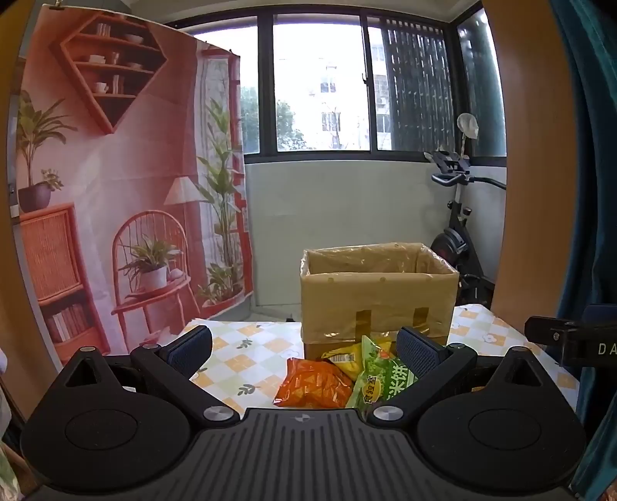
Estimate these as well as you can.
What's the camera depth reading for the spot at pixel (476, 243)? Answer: 1.68 metres
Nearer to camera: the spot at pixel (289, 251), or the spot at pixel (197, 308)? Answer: the spot at pixel (197, 308)
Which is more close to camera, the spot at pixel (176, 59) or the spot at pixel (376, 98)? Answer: the spot at pixel (176, 59)
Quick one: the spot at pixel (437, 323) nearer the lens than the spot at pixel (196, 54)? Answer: yes
